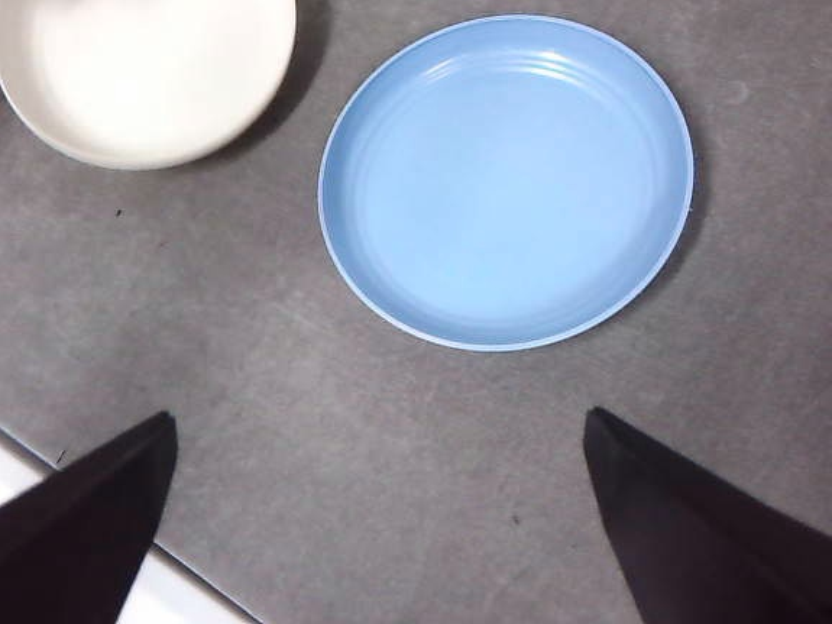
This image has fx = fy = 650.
Wrist image vertical direction from the gripper axis for the white plate @ (145, 47): up
left or right from the jaws to the white plate @ (145, 47): left
forward gap from the jaw tips along the gripper's axis to the blue plate @ (507, 175): 26.4 centimetres
remaining fingertip advance to the white plate @ (145, 47): 39.3 centimetres
the blue plate @ (507, 175) sideways distance from gripper: right 7.2 centimetres
